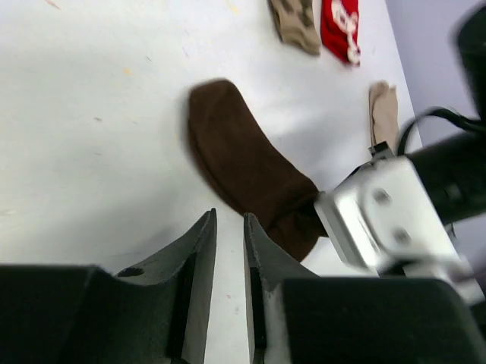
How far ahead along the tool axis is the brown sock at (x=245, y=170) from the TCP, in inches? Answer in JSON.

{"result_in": 3.8}

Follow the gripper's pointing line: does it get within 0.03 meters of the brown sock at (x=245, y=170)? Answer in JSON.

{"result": false}

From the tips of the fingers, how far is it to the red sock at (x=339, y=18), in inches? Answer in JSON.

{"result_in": 15.3}

